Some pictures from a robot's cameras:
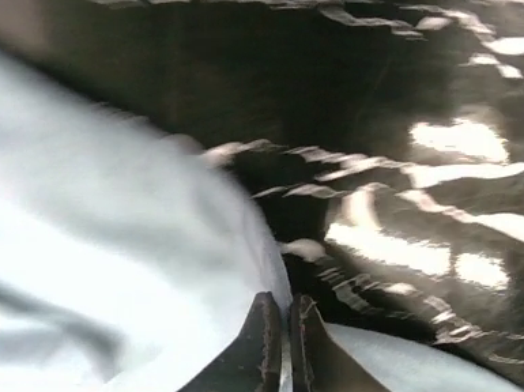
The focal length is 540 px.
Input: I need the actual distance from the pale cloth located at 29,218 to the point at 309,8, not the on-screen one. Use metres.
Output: 0.105
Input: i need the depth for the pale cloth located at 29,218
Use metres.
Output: 0.165
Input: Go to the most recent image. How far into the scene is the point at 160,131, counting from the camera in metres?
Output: 0.140
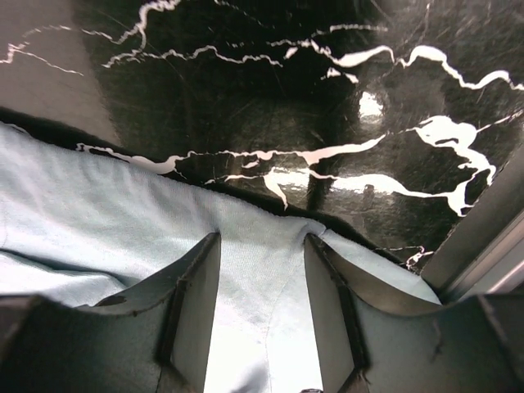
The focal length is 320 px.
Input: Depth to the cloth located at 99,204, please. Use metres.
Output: 0.138
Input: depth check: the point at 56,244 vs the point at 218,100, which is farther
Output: point at 56,244
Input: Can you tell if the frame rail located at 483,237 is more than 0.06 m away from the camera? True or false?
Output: True
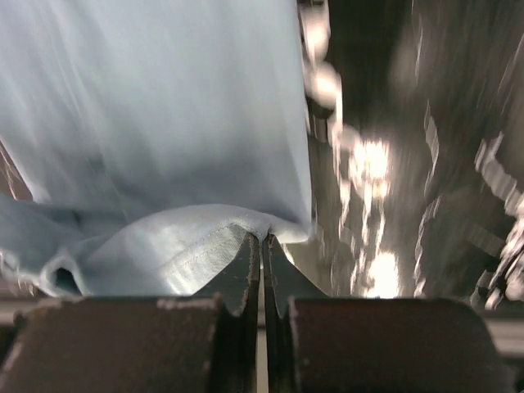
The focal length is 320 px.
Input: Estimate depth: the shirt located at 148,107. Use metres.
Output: 0.209
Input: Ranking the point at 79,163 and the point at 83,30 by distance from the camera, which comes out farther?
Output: point at 79,163
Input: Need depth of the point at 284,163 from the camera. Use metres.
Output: 0.207
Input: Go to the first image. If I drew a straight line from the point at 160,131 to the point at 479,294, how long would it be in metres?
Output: 0.103
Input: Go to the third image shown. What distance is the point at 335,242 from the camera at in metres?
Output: 0.235
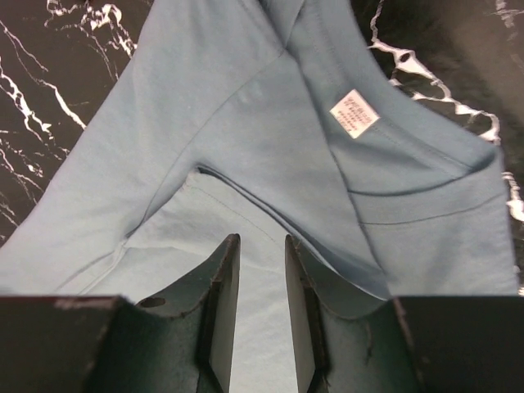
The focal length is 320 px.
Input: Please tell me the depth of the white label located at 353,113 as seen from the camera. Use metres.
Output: 0.205
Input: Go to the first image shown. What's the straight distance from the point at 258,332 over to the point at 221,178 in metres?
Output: 0.049
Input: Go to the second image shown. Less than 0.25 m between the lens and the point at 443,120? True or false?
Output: True
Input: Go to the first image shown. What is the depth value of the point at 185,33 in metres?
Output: 0.123
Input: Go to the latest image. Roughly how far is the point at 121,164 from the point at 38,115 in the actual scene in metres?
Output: 0.099
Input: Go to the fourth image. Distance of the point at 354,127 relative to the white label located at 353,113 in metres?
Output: 0.010
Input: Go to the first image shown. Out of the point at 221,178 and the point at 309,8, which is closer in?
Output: point at 309,8
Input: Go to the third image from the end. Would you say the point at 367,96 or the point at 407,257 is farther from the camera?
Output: point at 407,257
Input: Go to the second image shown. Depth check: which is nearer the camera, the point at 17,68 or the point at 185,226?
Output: point at 17,68
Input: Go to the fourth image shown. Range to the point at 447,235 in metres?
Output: 0.225
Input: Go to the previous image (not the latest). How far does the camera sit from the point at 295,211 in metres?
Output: 0.218
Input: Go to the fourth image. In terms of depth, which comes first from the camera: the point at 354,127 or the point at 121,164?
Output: point at 354,127
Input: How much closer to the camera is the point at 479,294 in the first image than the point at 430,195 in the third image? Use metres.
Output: 0.044
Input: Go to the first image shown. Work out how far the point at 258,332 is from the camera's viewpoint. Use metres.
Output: 0.110
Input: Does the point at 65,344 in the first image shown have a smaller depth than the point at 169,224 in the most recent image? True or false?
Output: True
